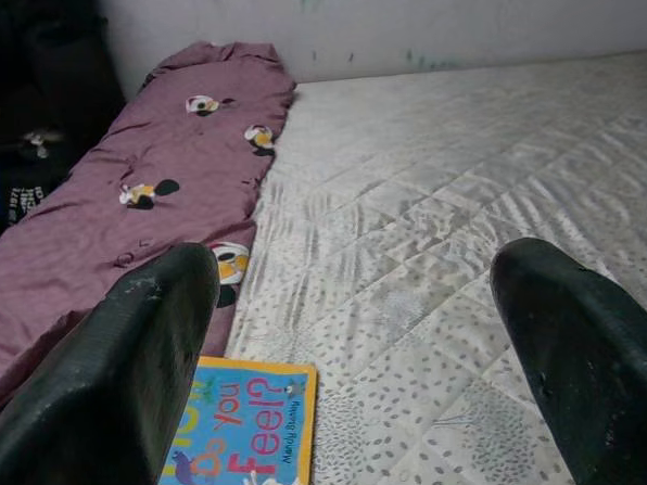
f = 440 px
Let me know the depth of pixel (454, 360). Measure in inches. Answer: 19.4 inches
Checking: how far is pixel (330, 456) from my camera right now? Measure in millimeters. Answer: 422 millimeters
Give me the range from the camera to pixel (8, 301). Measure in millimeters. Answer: 647 millimeters
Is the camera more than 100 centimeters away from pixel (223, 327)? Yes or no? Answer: No
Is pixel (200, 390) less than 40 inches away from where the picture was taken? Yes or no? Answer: Yes
